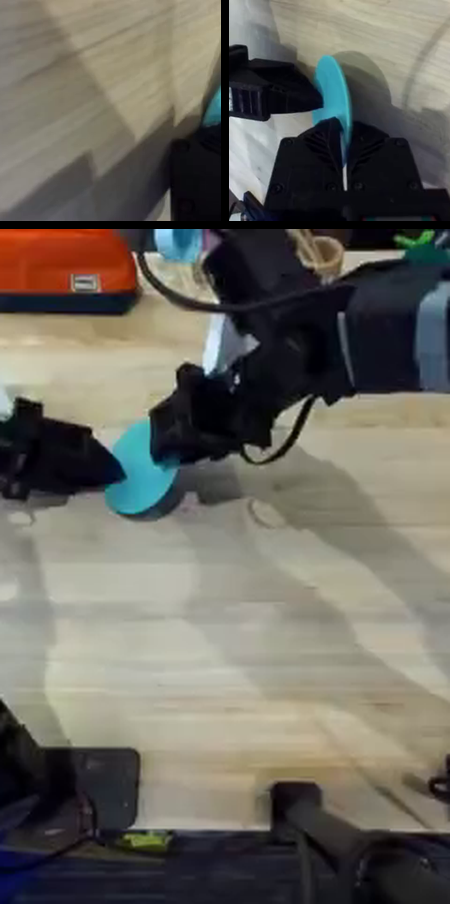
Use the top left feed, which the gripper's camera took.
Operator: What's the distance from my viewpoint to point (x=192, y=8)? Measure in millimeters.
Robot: 128
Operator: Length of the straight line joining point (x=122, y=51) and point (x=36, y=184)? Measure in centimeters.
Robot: 4.7
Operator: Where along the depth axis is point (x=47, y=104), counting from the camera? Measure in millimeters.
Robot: 81
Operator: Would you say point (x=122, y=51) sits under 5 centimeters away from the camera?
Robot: no
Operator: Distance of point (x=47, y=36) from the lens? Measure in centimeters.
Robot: 7.4
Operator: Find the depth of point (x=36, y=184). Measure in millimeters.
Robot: 87
